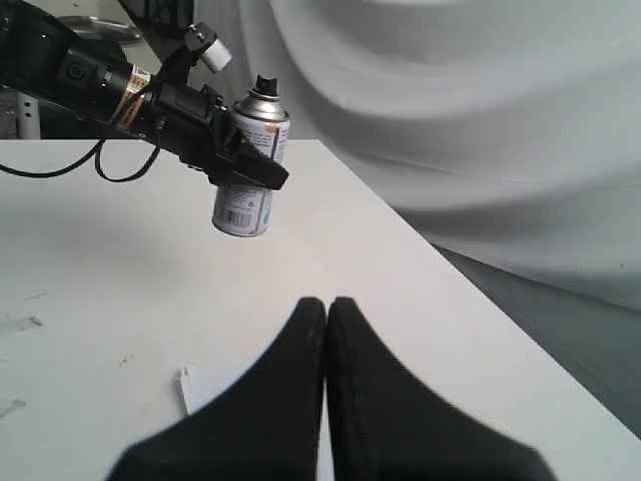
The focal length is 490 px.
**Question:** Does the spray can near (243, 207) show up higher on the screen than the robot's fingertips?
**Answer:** yes

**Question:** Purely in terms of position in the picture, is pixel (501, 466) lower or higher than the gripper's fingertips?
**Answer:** lower

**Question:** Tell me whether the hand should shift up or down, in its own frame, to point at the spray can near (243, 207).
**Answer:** down

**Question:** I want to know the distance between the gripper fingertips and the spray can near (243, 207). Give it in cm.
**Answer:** 40.4 centimetres

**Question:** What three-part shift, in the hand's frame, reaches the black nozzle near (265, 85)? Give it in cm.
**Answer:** 5.1 centimetres to the left, then 2.7 centimetres up, then 41.0 centimetres forward

